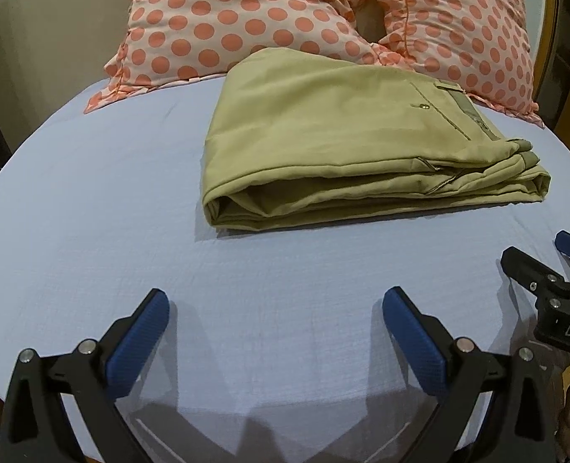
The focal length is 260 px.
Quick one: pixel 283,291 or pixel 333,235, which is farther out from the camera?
pixel 333,235
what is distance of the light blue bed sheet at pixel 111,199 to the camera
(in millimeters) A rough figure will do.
about 153 mm
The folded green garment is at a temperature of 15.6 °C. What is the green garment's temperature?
15.6 °C
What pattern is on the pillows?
The pillows have a polka dot pattern.
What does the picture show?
A robot gripper reaches over a pale blue sheet on a bed, with folded olive-green clothing and two dotted pillows beyond it.
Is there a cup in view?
No, there is no cup in view.
